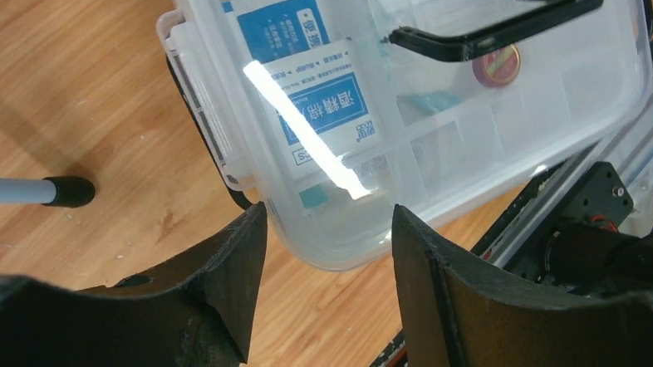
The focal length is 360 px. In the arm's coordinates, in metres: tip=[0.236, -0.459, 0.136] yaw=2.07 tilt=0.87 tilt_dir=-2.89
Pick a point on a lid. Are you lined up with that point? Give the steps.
Lid: pixel (368, 111)
Spot straight below the gripper: (323, 210)
Gap right in the picture: about 0.022 m
Gap up in the picture: about 0.044 m
Picture right, in the arm's axes = (cos(yaw), sin(yaw)) = (cos(2.07), sin(2.07)) = (-0.479, 0.878)
Picture up, in the arm's axes = (-sin(yaw), cos(yaw)) = (-0.878, -0.479)
Move = gap right * picture right + gap up * picture up = 0.022 * (-0.479, 0.878) + 0.044 * (-0.878, -0.479) = (-0.049, -0.002) m
Goal = tip + move = (0.236, -0.459) + (-0.049, -0.002) = (0.187, -0.461) m
Distance to move = sqrt((-0.049)^2 + (-0.002)^2) = 0.049 m
Lined up (within 0.02 m)? 0.049 >= 0.02, so no
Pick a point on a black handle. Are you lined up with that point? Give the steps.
Black handle: pixel (571, 1)
Spot straight below the gripper: (323, 210)
Gap right in the picture: about 0.084 m
Gap up in the picture: about 0.084 m
Picture right, in the arm's axes = (cos(yaw), sin(yaw)) = (cos(2.07), sin(2.07)) = (-0.479, 0.878)
Picture up, in the arm's axes = (-sin(yaw), cos(yaw)) = (-0.878, -0.479)
Move = gap right * picture right + gap up * picture up = 0.084 * (-0.479, 0.878) + 0.084 * (-0.878, -0.479) = (-0.114, 0.034) m
Goal = tip + move = (0.236, -0.459) + (-0.114, 0.034) = (0.122, -0.425) m
Distance to move = sqrt((-0.114)^2 + 0.034^2) = 0.119 m
Lined up (within 0.02 m)? 0.119 >= 0.02, so no
